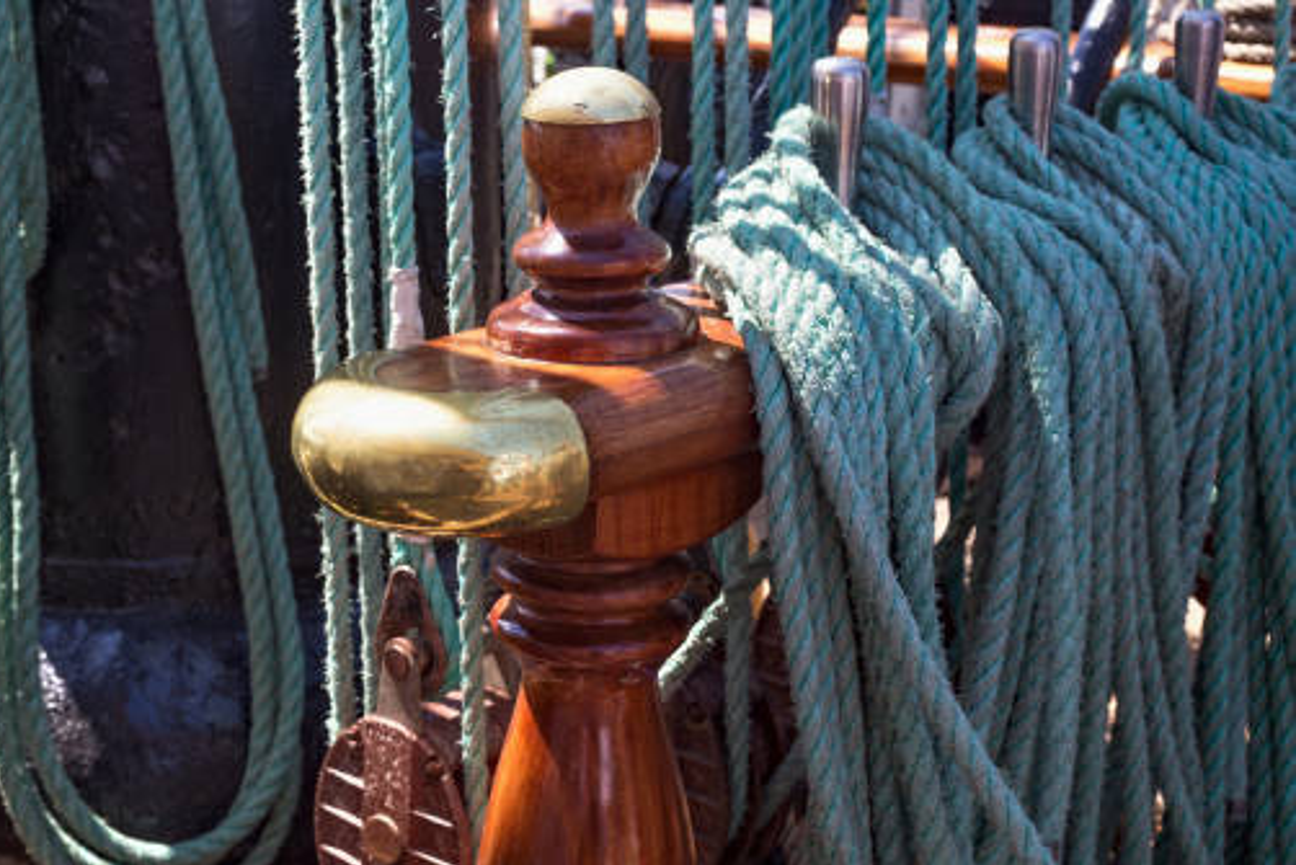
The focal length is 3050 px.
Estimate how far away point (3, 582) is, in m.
2.48
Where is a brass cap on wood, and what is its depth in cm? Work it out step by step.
Position in the image: (440, 455)
Edge pixels: (293, 432), (587, 476)
Apparent size = √((587 − 293)² + (476 − 432)²) = 297 px
Real size ≈ 15.6 cm
Depth = focal length × real size / apparent size = 3050 × 15.6 / 297 = 160.2 cm
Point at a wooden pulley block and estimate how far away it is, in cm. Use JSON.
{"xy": [404, 801], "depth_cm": 204.6}
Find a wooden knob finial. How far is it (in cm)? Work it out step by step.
Position in the image: (592, 228)
Edge pixels: (589, 68), (592, 362)
Apparent size = √((592 − 589)² + (362 − 68)²) = 294 px
Real size ≈ 16.5 cm
Depth = focal length × real size / apparent size = 3050 × 16.5 / 294 = 171.2 cm
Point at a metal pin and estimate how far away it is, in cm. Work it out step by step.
Position in the image: (840, 122)
Edge pixels: (840, 58), (845, 205)
Apparent size = √((845 − 840)² + (205 − 58)²) = 147 px
Real size ≈ 9.3 cm
Depth = focal length × real size / apparent size = 3050 × 9.3 / 147 = 193.0 cm
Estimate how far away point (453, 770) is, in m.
2.01
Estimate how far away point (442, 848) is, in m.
2.03
